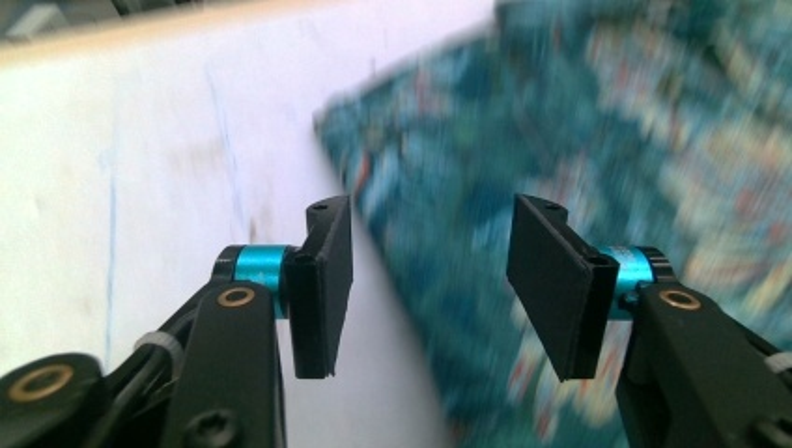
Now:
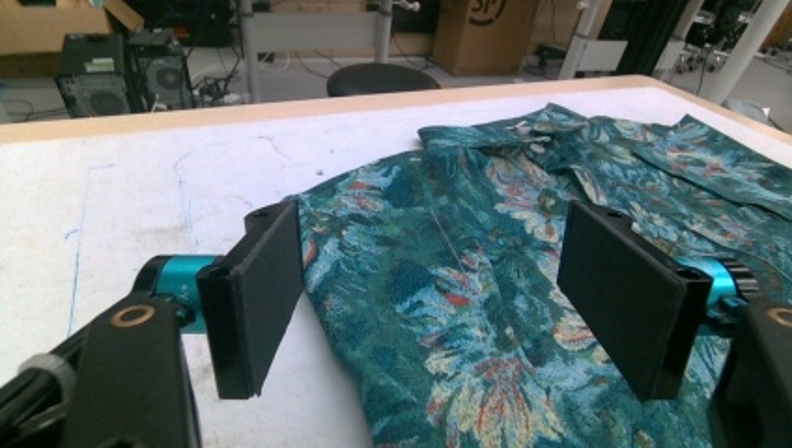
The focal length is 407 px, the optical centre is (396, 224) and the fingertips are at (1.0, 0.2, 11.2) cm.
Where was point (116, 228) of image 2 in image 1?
[151, 150]
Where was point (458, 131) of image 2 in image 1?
[547, 4]
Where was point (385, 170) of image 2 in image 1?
[454, 64]
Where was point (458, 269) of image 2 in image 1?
[554, 178]
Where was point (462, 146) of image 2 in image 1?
[553, 22]
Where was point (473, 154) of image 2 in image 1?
[569, 30]
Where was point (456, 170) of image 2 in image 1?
[545, 55]
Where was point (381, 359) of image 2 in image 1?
[454, 312]
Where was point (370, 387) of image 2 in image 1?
[437, 351]
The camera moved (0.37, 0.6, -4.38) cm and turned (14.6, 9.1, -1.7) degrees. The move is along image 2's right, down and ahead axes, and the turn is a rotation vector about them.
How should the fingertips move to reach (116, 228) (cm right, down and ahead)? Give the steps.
Match in image 1: (151, 150)
Lens distortion: small
Corrected for the turn = (151, 150) rotated by (-14.6, -9.1, 1.7) degrees = (59, 243)
Shift in x = 59 − 116 = -57 px
Pixels from centre = 59 − 396 = -337 px
Depth = (focal length × move right − pixels from centre × move ahead) ÷ shift = (407 × 0.37 − (-337) × (-4.38)) ÷ (-57) = (150.59 − 1476.06) ÷ (-57) = -1325.47 ÷ (-57) = 23.3 cm
Right of the camera ≈ -16.2 cm
Down from the camera ≈ 0.3 cm
Offset = (right, down, depth) − fingertips = (-16.2, 0.3, 23.3) − (1.0, 0.2, 11.2) = (-17.2, 0.1, 12.1) cm
Would the fingertips close on that exact spot? no
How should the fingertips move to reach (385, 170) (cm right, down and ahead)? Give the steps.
Match in image 1: (454, 64)
Lens distortion: small
Corrected for the turn = (454, 64) rotated by (-14.6, -9.1, 1.7) degrees = (390, 177)
Shift in y = 177 − 170 = 7 px, too small to triangulate
Estimated depth ≈ 28.4 cm
Right of the camera = (x − centre x) × depth ÷ focal length = (385 − 396) × 28.4 ÷ 407 = -0.8 cm
Down from the camera = (y − centre y) × depth ÷ focal length = (170 − 224) × 28.4 ÷ 407 = -3.8 cm
Offset = (right, down, depth) − fingertips = (-0.8, -3.8, 28.4) − (1.0, 0.2, 11.2) = (-1.8, -4.0, 17.2) cm
Would the fingertips close on that exact spot? no
